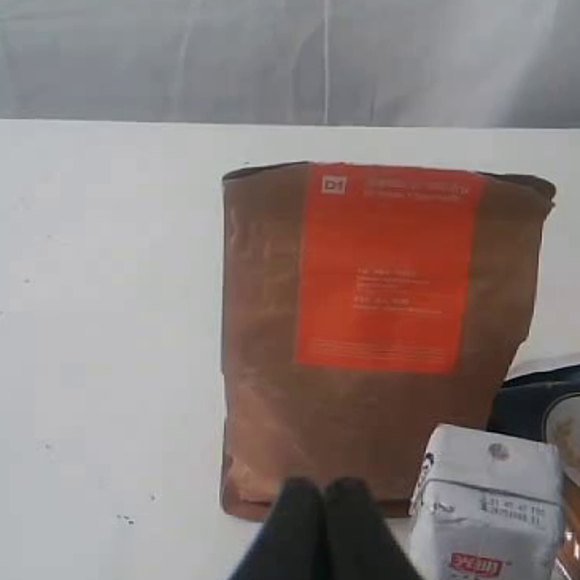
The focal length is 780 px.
Estimate the bag seen at (380,283)'s real width, not how big it looks in the image. [millimetres] A rough figure will do. Leave out the unit. Answer: 119
Report the depth value at the bag seen at (380,283). [millimetres] A rough figure will do. Leave out the unit. Answer: 302
